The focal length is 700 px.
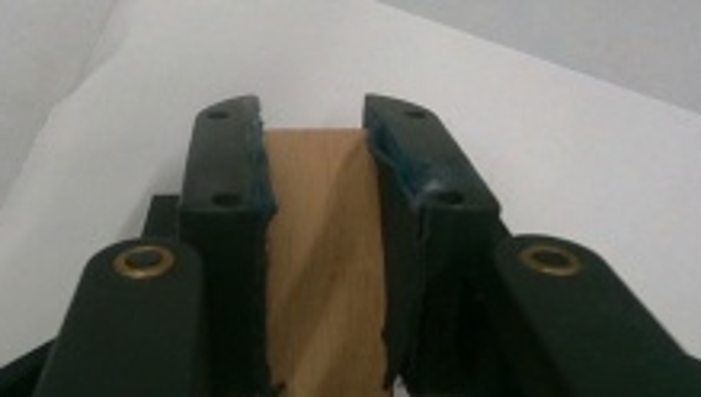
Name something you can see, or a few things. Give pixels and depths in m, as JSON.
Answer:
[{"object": "small wooden block", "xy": [324, 280], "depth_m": 0.091}]

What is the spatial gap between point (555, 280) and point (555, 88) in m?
0.058

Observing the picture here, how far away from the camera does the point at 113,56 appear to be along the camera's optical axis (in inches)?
4.50

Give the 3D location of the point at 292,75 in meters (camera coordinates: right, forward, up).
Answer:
(-0.010, 0.117, 0.021)

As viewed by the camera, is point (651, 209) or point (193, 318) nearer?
point (193, 318)

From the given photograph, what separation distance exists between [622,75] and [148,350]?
0.323ft

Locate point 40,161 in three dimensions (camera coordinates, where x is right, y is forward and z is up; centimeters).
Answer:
(-5.0, 10.6, 0.6)

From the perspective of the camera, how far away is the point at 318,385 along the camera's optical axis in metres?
0.086

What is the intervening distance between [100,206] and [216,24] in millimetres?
38

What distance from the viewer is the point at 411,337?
0.276 feet

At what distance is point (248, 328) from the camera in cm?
8.0

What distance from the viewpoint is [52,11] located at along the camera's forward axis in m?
0.116

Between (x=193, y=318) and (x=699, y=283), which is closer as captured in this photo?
(x=193, y=318)

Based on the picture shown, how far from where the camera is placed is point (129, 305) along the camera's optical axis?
67 millimetres

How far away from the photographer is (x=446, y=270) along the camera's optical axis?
81mm

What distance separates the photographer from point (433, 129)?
0.094 m

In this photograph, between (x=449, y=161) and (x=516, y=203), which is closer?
(x=449, y=161)
